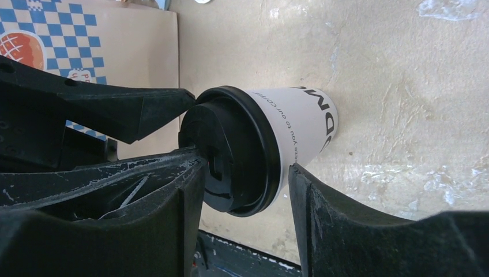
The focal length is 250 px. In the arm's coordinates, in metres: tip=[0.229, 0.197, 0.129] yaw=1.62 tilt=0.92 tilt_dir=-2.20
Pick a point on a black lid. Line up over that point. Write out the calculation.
Black lid: pixel (226, 127)
Where the gripper would land: (246, 168)
Gap right in the image ≈ -0.010 m
Gap up in the image ≈ 0.025 m
Image right, in the arm's axes = (cos(yaw), sin(yaw)) = (cos(1.62), sin(1.62)) = (-0.049, 0.999)
Image up, in the arm's axes = (-sin(yaw), cos(yaw)) = (-0.999, -0.049)
Move = gap right * image right + gap up * image up = -0.010 * (-0.049, 0.999) + 0.025 * (-0.999, -0.049) = (-0.024, -0.011) m
Target = tip + move = (0.229, 0.197) + (-0.024, -0.011) = (0.205, 0.186) m
Distance to move = sqrt((-0.024)^2 + (-0.011)^2) = 0.026 m
Lined up before moving (within 0.02 m)? 0.026 >= 0.02, so no
